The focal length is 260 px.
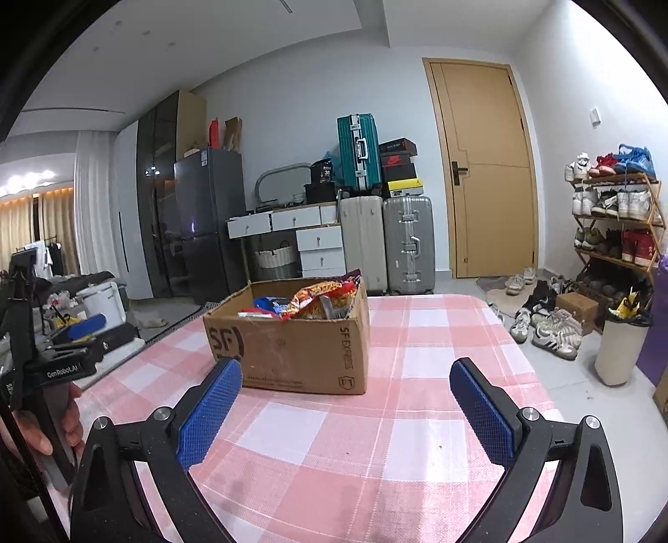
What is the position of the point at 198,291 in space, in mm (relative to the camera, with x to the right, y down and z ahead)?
(-1768, 35, 2710)

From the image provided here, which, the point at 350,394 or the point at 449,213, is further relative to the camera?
the point at 449,213

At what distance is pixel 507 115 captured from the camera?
75.80 inches

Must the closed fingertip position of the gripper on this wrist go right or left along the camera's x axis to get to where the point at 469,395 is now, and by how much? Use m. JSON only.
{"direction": "right", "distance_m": 0.048}

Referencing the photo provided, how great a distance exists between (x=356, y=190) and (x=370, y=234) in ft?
1.393

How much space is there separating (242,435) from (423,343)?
12.78 inches

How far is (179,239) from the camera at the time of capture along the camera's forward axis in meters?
2.665

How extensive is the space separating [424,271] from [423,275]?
34 mm

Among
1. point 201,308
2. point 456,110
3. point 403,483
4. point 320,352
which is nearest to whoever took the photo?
point 403,483

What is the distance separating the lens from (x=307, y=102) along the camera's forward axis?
7.633ft

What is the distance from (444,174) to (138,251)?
13.705 feet

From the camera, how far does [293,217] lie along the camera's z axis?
88.53 inches

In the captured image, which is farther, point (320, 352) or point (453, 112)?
point (453, 112)

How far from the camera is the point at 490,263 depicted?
2.505 m

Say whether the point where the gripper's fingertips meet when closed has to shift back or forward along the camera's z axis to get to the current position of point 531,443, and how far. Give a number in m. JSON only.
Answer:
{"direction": "back", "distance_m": 0.080}

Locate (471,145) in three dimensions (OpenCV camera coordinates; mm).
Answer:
(1327, -1512, 2166)

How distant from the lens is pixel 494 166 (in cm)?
217.8

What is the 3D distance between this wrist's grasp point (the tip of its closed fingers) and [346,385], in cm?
20.8

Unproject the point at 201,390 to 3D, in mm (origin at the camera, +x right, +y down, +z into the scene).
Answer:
(-53, 37, 78)

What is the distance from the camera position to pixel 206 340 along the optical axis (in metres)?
0.525

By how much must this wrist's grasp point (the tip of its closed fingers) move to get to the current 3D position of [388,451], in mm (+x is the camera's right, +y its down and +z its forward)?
(43, 129, 92)

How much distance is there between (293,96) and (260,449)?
10.626ft

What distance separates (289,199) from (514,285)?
96.49 inches

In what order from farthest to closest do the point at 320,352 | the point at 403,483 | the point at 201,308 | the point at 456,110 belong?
the point at 201,308 → the point at 456,110 → the point at 320,352 → the point at 403,483

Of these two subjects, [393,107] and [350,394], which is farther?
[393,107]

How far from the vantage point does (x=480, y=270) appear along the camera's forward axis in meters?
2.554

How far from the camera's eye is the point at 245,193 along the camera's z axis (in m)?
2.804
